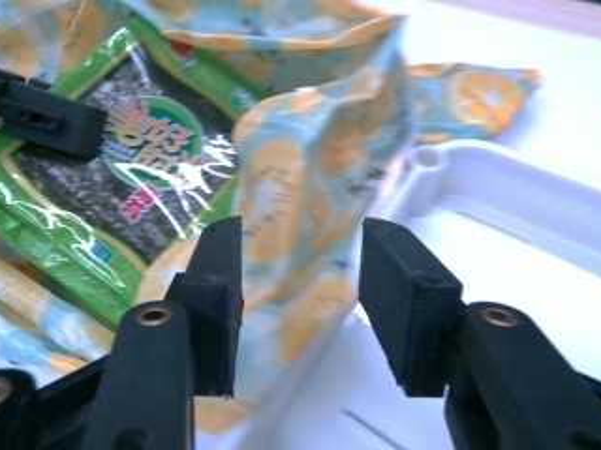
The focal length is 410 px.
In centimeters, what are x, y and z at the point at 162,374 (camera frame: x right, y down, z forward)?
(-2.0, 2.1, 5.7)

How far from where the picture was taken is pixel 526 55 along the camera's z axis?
0.303 metres

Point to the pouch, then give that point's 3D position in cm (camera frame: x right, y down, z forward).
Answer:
(312, 216), at (0.5, -0.3, 16.3)

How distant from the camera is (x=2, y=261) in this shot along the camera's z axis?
17.9cm

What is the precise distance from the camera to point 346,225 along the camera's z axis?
17.8 cm

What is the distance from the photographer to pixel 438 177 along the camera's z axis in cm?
20.6

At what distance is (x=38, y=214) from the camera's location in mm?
172

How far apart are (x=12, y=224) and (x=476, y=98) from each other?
0.239 m

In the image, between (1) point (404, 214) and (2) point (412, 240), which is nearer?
(2) point (412, 240)

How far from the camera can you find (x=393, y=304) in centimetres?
8.3

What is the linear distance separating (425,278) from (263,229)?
0.090m

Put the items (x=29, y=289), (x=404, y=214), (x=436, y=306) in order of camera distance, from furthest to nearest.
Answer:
(x=404, y=214), (x=29, y=289), (x=436, y=306)

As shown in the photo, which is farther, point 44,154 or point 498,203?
point 498,203

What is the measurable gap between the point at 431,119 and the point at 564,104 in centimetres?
11.3

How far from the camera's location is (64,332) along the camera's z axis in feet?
0.522

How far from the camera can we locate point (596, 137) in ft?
0.841

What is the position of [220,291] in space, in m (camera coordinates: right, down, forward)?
(-0.014, 0.012, 0.072)

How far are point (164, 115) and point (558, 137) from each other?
23.0 cm
